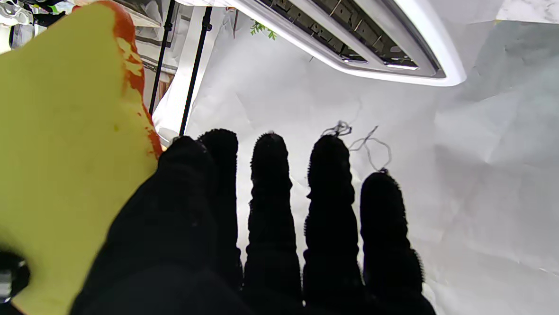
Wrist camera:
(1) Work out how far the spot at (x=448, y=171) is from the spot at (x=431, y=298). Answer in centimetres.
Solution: Roughly 30.5 centimeters.
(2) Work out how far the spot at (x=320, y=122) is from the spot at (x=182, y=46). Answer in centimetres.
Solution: Roughly 94.3 centimeters.
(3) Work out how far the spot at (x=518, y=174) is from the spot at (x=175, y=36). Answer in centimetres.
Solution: Roughly 150.0 centimeters.
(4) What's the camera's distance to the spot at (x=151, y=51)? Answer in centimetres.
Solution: Roughly 153.2 centimeters.
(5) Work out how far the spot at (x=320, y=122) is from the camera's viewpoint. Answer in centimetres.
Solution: Roughly 79.9 centimeters.
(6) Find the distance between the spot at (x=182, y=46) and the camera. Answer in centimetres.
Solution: Roughly 133.3 centimeters.
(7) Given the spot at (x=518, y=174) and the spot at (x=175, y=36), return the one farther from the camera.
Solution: The spot at (x=175, y=36).
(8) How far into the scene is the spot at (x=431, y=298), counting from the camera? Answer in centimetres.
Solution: Roughly 57.7 centimeters.
